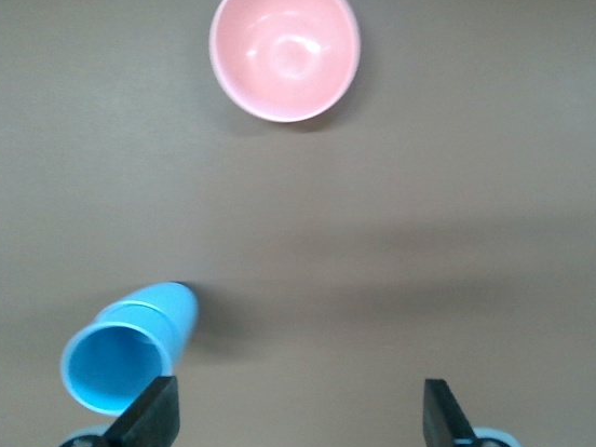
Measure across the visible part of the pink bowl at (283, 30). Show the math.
Physical span: about 13.8 cm
Opposite edges: (210, 49), (359, 49)
Apparent span = 359 - 210 = 149 px
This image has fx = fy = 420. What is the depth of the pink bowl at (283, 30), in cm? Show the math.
Distance = focal length * physical span / apparent span = 420 * 13.8 / 149 = 38.9 cm
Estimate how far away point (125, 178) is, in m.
0.452
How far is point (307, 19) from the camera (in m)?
0.415
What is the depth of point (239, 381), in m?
0.501
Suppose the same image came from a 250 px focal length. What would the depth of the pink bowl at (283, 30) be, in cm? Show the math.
Distance = focal length * physical span / apparent span = 250 * 13.8 / 149 = 23.2 cm
